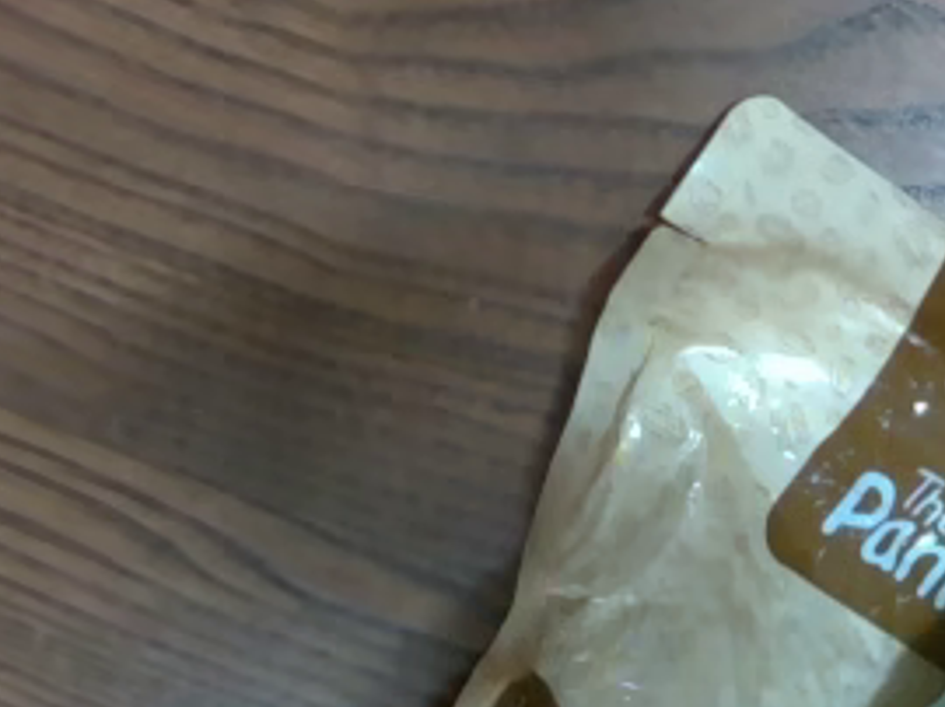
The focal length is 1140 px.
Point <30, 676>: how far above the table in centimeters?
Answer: ~0.0 cm
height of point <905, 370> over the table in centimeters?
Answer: ~1.6 cm
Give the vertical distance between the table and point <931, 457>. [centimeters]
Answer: ~1.7 cm
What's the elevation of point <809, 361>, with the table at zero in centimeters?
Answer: ~1.8 cm
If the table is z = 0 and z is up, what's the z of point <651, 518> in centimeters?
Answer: ~2.6 cm
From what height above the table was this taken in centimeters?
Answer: ~20.1 cm
